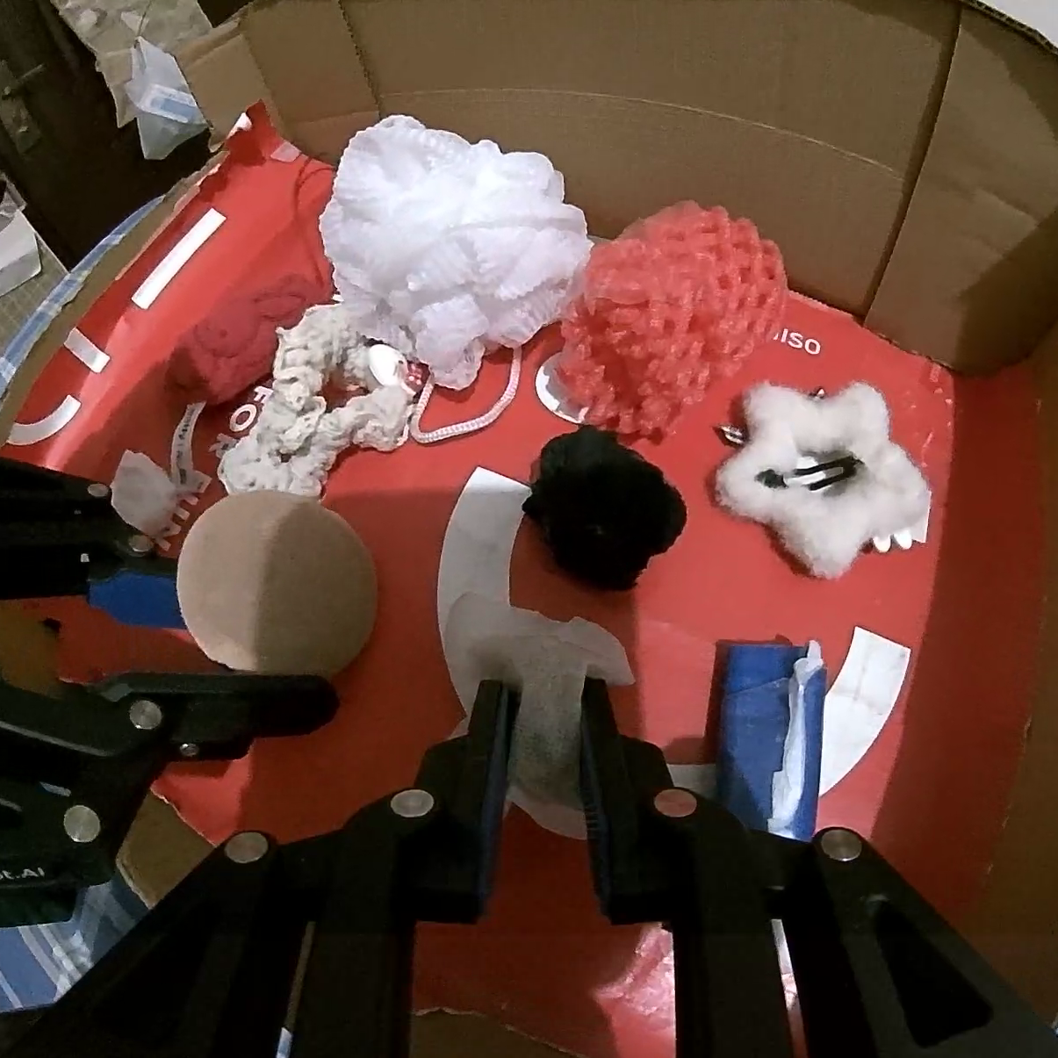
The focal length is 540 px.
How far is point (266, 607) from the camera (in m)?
0.117
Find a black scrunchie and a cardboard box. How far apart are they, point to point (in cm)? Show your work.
Black scrunchie: pixel (602, 505), depth ≈ 11.9 cm
Cardboard box: pixel (953, 255), depth ≈ 11.6 cm
Difference across the image ≈ 15.0 cm
Depth difference = 11.9 - 11.6 = 0.3 cm
Total distance = √(difference across the image² + depth difference²) = √(15.0² + 0.3²) = 15.0 cm
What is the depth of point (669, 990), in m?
0.101
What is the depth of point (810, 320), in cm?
16.9
